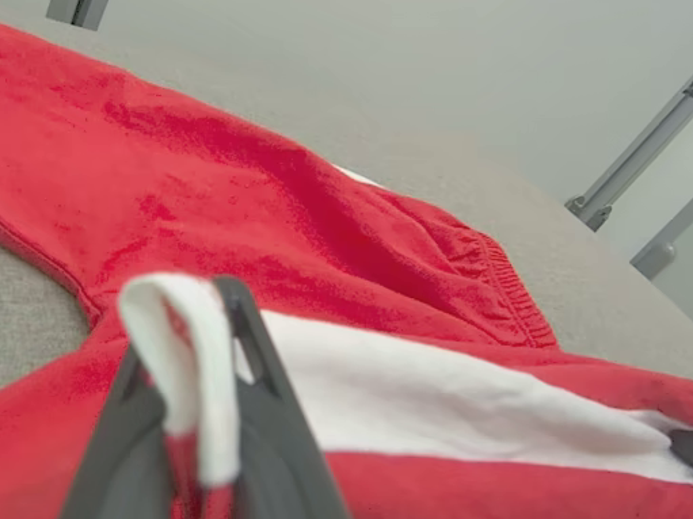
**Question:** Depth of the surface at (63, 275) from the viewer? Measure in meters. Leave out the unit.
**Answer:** 0.218

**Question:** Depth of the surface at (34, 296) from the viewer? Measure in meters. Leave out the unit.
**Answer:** 0.209

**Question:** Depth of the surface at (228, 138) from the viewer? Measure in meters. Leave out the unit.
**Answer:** 0.321

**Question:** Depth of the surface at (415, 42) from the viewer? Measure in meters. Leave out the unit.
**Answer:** 0.938

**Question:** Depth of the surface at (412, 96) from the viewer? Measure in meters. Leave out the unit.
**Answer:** 1.000

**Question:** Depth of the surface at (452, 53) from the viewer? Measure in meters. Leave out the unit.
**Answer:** 0.981

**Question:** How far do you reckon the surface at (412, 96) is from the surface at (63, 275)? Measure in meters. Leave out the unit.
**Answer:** 0.841

